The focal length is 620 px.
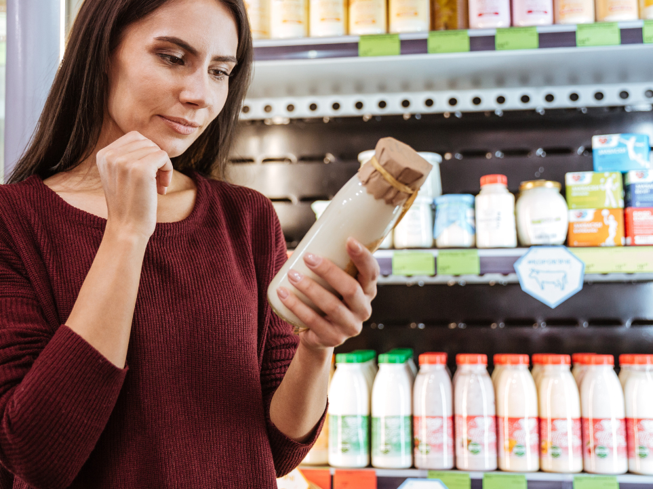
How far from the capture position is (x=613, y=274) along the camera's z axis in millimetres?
1783

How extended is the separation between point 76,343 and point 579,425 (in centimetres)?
126

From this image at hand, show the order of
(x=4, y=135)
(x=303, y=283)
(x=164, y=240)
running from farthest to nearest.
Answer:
(x=4, y=135), (x=164, y=240), (x=303, y=283)

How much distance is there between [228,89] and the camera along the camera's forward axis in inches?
37.9

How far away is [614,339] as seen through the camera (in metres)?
1.78

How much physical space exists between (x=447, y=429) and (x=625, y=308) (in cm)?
68

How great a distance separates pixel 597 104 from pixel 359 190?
1.35 meters

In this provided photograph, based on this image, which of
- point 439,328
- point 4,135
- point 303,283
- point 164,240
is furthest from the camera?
point 439,328

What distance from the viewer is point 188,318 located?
0.81 m

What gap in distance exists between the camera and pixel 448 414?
5.06ft

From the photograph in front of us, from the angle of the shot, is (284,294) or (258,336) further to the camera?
(258,336)

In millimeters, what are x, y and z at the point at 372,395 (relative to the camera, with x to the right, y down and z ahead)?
(118, 385, 1599)

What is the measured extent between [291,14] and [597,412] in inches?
49.9

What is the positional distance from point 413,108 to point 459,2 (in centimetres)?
34

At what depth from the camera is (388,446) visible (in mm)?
1516

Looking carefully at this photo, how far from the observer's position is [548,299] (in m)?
1.41

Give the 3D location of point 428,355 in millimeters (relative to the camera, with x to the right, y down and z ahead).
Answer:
(256, 280, 1568)

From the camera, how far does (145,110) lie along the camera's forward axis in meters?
0.81

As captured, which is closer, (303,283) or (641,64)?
(303,283)

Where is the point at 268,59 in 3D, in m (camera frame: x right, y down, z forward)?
(-0.14, -0.46, 1.53)

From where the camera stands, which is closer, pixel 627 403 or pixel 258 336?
pixel 258 336

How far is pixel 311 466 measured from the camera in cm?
155

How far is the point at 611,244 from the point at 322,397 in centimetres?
94
